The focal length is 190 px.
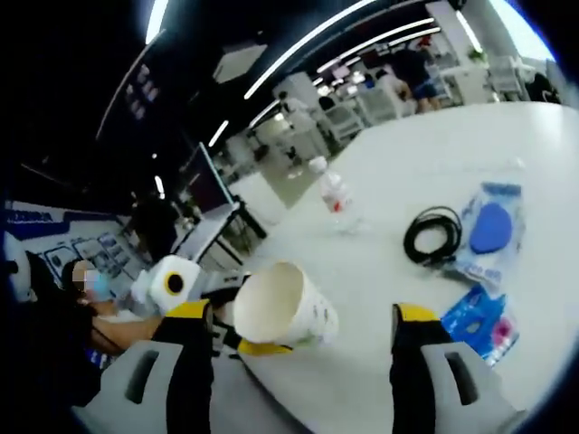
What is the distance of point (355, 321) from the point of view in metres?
0.250

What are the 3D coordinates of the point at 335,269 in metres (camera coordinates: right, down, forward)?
(0.070, 0.097, 0.362)

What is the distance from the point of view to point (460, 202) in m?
0.276

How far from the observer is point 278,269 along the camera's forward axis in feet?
0.488

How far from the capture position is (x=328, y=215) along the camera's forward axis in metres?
0.527

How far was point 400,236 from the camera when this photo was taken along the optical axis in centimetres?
32.4

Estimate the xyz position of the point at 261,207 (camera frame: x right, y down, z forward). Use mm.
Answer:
(-416, -142, 2094)

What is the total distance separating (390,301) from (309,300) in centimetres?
18.3

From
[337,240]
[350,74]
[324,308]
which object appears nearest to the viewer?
[324,308]

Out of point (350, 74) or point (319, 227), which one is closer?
point (319, 227)

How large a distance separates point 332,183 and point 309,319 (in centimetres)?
28.0

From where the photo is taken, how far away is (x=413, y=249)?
272mm

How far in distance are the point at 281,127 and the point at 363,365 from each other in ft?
17.350

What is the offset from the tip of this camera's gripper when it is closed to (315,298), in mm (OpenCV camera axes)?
(1, 3, 7)

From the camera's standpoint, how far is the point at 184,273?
18.2 centimetres

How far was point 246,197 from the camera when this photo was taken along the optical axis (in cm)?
200.1

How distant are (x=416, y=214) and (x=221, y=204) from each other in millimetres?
595

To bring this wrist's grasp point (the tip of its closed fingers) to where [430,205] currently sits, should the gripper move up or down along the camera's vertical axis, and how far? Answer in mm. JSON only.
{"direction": "up", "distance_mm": 85}

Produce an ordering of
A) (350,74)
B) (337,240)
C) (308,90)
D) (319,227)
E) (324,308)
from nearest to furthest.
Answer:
(324,308) → (337,240) → (319,227) → (350,74) → (308,90)

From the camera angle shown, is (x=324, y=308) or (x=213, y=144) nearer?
(x=324, y=308)

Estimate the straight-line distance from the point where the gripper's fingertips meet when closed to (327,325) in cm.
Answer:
4.6

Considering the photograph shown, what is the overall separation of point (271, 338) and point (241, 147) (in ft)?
19.095

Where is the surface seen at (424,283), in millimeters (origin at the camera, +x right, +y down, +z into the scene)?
(183, 92, 226)

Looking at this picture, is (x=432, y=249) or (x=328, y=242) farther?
(x=328, y=242)

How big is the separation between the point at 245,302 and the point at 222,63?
333.0cm

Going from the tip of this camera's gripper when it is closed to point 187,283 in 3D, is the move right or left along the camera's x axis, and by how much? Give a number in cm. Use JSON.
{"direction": "left", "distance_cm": 13.8}

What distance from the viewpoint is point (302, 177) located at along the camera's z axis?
3.696 metres
